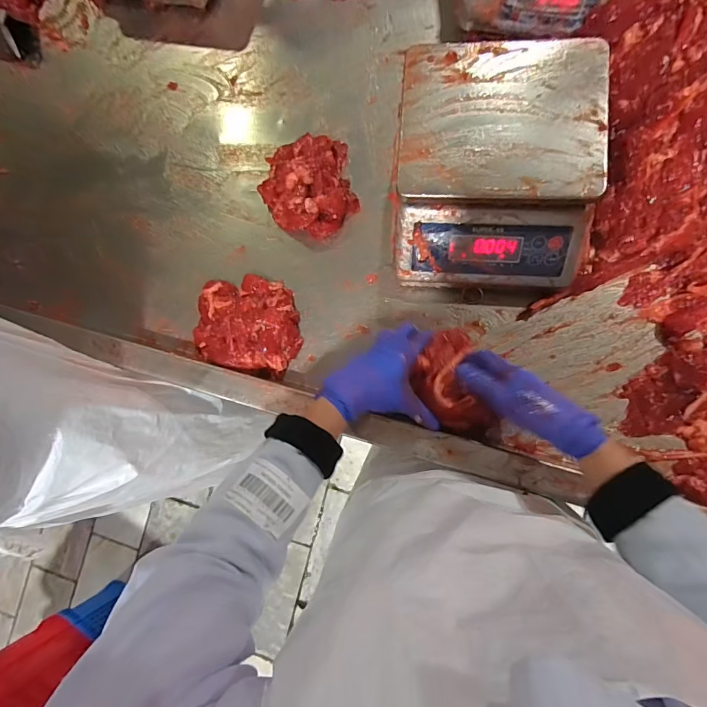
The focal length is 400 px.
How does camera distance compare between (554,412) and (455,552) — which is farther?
(554,412)

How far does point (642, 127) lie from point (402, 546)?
1.819 ft

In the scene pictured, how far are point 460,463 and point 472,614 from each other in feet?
0.954

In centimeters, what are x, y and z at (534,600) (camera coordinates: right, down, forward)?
(9.5, 13.0, 20.2)

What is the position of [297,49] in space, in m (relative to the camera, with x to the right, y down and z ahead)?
(-0.085, -0.464, 0.644)

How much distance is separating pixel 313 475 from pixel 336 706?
0.241 metres

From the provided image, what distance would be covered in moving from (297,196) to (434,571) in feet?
1.592

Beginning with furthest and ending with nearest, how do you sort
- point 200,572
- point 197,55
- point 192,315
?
1. point 197,55
2. point 192,315
3. point 200,572

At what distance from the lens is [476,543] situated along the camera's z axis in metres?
0.267

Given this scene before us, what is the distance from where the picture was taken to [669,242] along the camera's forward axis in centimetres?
49.2

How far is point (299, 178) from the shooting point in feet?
1.854

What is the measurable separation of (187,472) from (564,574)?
2.022ft

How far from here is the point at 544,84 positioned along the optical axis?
1.488 ft

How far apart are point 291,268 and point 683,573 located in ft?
1.779

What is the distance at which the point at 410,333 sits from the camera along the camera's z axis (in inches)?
19.77

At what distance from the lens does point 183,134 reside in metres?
0.651

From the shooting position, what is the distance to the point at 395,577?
0.227 m

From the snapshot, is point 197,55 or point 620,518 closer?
point 620,518

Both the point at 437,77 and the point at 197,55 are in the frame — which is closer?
the point at 437,77

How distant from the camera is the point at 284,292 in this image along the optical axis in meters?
0.574

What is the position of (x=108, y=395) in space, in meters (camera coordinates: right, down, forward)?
(-0.320, 0.056, 0.539)

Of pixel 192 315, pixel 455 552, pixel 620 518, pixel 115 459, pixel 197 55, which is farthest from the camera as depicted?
pixel 197 55

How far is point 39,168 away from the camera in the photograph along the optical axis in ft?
2.216
